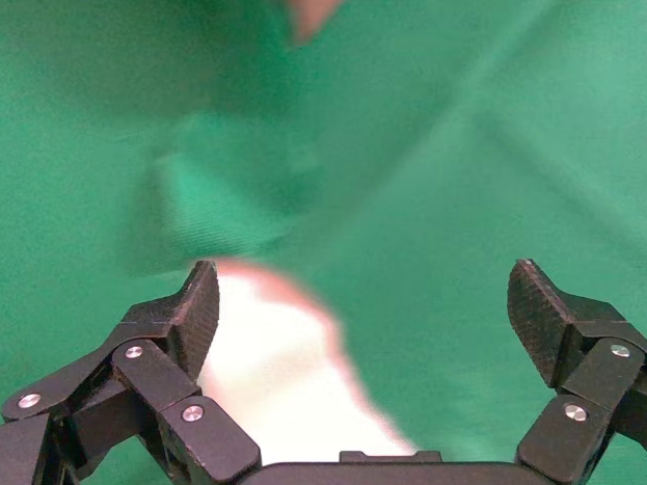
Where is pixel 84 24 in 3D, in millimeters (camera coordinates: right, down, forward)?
(-124, -113, 239)

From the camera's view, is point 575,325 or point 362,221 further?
point 362,221

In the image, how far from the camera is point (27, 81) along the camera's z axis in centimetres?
24.1

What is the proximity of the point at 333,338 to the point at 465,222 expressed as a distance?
0.080 m

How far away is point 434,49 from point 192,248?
0.490 feet

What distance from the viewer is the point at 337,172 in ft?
0.703

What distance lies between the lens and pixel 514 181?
8.01 inches

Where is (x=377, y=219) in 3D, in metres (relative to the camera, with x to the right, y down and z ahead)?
(0.025, -0.011, 0.210)

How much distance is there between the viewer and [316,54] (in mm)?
221

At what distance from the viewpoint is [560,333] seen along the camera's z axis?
118 mm

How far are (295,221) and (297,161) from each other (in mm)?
29

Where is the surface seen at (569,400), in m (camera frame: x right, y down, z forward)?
(0.047, 0.030, 0.085)

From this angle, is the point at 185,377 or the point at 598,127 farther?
the point at 598,127

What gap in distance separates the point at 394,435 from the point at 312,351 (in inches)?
2.07

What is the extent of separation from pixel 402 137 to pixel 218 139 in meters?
0.089

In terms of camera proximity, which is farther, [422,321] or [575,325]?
[422,321]

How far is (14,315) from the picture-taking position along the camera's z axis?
0.229 metres

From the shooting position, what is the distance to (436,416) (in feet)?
0.651

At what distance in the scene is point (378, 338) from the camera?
0.672 feet

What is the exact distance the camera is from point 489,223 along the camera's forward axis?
0.203m

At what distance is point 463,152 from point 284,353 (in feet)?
0.410
